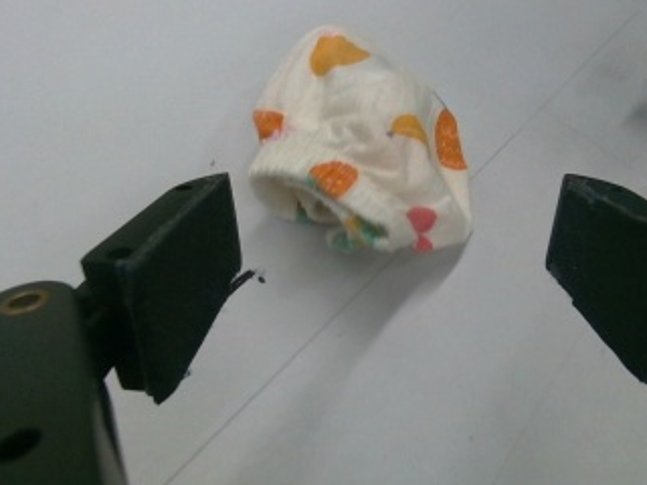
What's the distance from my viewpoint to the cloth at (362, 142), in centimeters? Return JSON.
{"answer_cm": 17.7}
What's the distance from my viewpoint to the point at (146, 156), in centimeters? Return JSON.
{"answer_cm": 23.9}
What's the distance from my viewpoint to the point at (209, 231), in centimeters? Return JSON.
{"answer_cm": 9.7}
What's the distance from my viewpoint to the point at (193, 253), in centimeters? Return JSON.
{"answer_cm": 9.0}
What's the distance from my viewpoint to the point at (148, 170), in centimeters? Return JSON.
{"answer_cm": 23.4}
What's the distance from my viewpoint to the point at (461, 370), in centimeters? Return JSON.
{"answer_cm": 18.8}
